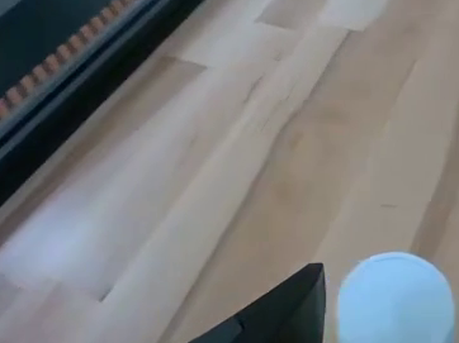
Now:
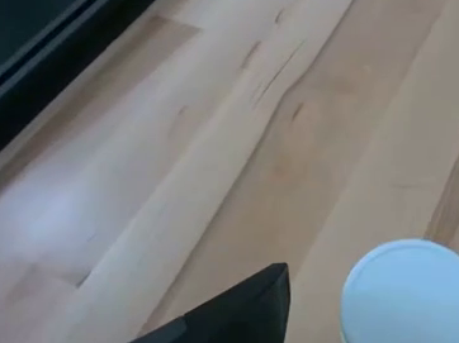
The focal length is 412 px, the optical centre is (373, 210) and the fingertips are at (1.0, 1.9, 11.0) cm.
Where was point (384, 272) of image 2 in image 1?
[372, 279]
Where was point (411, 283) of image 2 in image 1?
[394, 288]
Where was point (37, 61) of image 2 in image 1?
[55, 105]
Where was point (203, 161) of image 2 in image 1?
[212, 185]
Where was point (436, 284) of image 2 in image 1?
[414, 288]
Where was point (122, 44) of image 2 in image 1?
[131, 85]
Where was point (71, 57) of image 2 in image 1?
[86, 98]
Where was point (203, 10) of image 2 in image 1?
[209, 50]
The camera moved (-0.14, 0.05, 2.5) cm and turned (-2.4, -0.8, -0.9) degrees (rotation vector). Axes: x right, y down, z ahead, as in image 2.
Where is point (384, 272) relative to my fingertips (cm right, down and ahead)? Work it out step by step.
Same point in image 1: (372, 279)
Lens distortion: small, but there's too little parallax to triangulate reliably
Estimated depth ≈ 10.6 cm
Right of the camera = (x - centre x) * depth / focal length = (384 - 373) * 10.6 / 412 = 0.3 cm
Down from the camera = (y - centre y) * depth / focal length = (272 - 210) * 10.6 / 412 = 1.6 cm
Offset = (right, down, depth) - fingertips = (0.3, 1.6, 10.6) - (1.0, 1.9, 11.0) = (-0.7, -0.3, -0.4) cm
Is that point where the fingertips would close? yes
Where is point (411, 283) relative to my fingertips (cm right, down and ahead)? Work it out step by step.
Same point in image 1: (394, 288)
Lens distortion: small
With the camera's turn undone = (394, 288) rotated by (2.4, 0.8, 0.9) degrees = (399, 271)
Shift in x = 399 - 411 = -12 px
Pixels from centre = 399 - 373 = 26 px
Depth = (focal length * move right - pixels from centre * move ahead) / shift = (412 * (-0.14) - 26 * 2.5) / (-12) = (-57.68 - 65) / (-12) = -122.68 / (-12) = 10.2 cm
Right of the camera = (x - centre x) * depth / focal length = (411 - 373) * 10.2 / 412 = 0.9 cm
Down from the camera = (y - centre y) * depth / focal length = (283 - 210) * 10.2 / 412 = 1.8 cm
Offset = (right, down, depth) - fingertips = (0.9, 1.8, 10.2) - (1.0, 1.9, 11.0) = (-0.1, -0.1, -0.8) cm
Is that point where the fingertips would close? yes
